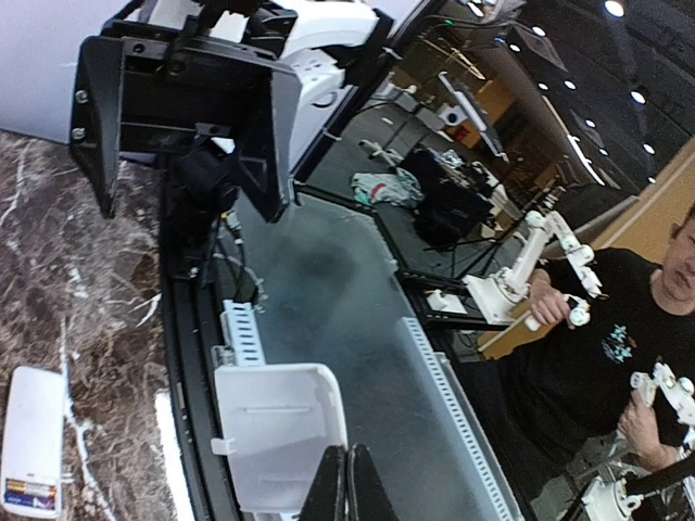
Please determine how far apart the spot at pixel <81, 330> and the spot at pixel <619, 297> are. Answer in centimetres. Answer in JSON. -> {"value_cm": 108.1}
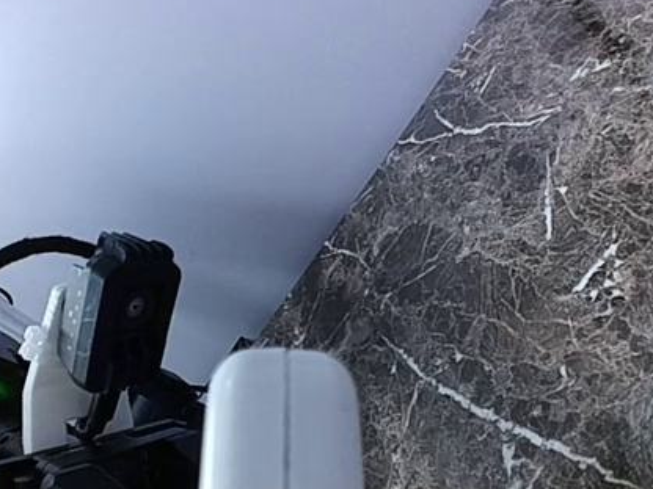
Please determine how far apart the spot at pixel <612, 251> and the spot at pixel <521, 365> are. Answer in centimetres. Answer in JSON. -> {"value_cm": 8.8}
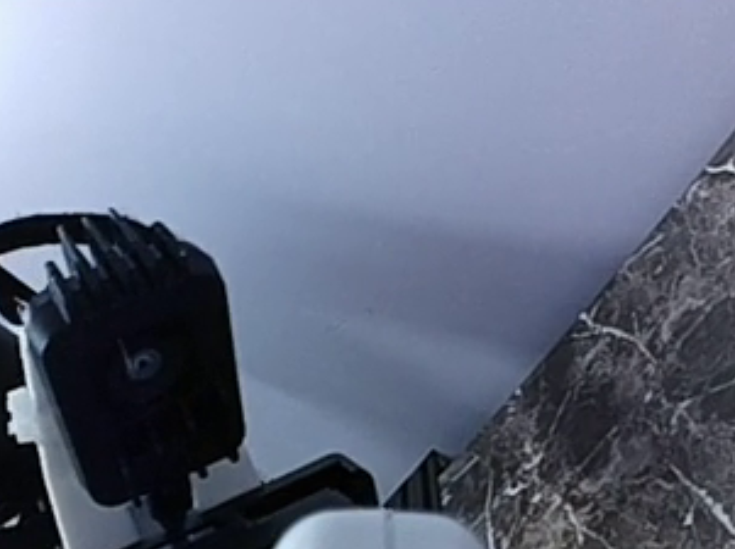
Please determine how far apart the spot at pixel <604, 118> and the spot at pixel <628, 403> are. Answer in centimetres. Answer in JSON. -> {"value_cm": 27.3}
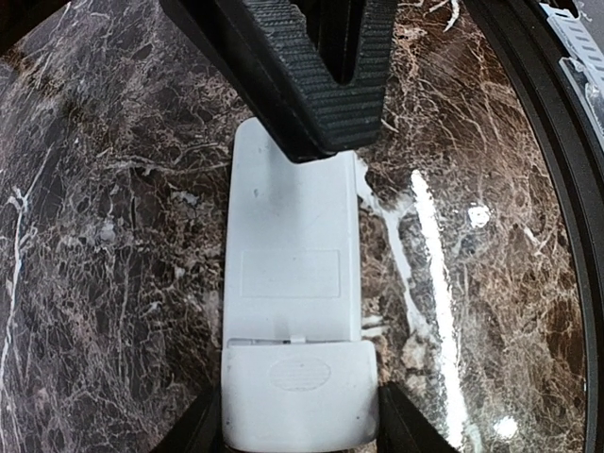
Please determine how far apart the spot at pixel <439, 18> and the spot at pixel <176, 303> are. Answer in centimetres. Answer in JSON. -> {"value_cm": 24.0}
